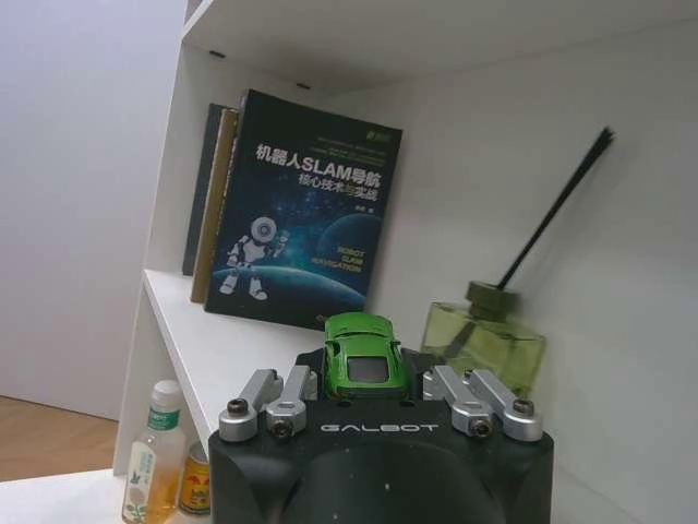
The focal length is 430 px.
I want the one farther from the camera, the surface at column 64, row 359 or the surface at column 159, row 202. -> The surface at column 64, row 359
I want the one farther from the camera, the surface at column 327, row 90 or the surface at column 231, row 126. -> The surface at column 327, row 90
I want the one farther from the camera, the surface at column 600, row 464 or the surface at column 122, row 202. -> The surface at column 122, row 202
